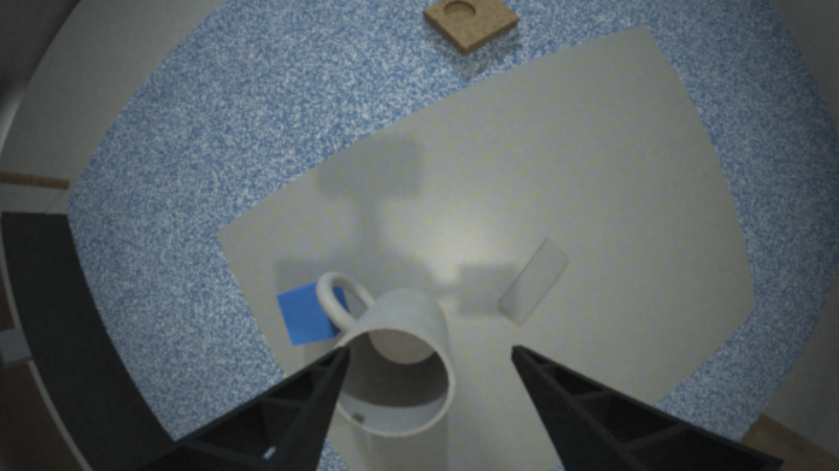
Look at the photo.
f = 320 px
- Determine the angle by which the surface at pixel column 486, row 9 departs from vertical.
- Approximately 90°.
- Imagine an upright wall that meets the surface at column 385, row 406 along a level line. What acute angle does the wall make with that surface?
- Approximately 0°.
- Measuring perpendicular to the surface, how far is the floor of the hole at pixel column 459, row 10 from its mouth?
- Approximately 0.6 cm.
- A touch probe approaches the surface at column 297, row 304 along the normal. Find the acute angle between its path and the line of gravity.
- Approximately 0°.
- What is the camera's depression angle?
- Approximately 88°.
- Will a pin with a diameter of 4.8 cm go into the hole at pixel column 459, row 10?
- No.
